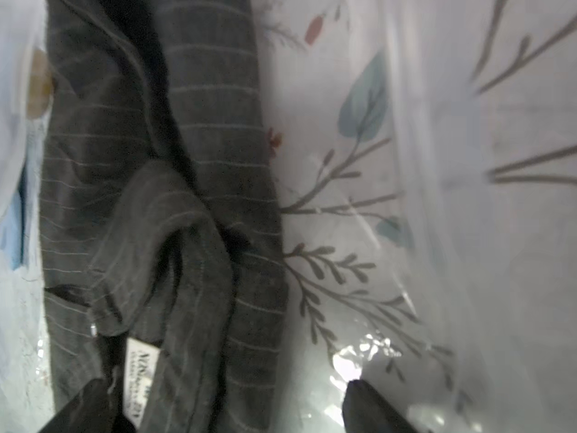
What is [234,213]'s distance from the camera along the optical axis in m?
0.109

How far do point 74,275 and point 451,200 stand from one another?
0.178 m

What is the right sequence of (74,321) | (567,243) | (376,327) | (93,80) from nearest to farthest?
(567,243) → (376,327) → (93,80) → (74,321)

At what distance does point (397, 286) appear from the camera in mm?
97

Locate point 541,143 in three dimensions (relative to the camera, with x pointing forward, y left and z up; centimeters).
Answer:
(8.1, -5.4, 1.5)

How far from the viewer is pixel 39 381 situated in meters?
0.323

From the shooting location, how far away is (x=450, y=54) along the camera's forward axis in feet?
0.294

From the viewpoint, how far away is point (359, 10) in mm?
102

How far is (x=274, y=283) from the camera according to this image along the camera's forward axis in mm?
106

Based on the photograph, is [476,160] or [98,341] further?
[98,341]

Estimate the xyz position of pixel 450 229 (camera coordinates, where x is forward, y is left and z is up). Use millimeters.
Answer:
(90, -41, -3)

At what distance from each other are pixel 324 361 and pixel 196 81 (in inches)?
4.01

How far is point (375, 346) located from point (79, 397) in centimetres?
8.6

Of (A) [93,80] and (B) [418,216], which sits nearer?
(B) [418,216]

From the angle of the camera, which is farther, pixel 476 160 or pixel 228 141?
pixel 228 141

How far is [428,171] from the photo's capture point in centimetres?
9.2

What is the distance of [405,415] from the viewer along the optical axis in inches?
3.79

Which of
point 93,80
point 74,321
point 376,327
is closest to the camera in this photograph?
point 376,327

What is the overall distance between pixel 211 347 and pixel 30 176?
37.7cm

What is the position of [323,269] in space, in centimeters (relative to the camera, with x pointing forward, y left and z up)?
(11.0, -1.1, -1.7)

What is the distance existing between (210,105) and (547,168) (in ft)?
0.301

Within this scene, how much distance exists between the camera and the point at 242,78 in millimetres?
109

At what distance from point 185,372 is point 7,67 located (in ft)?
1.796
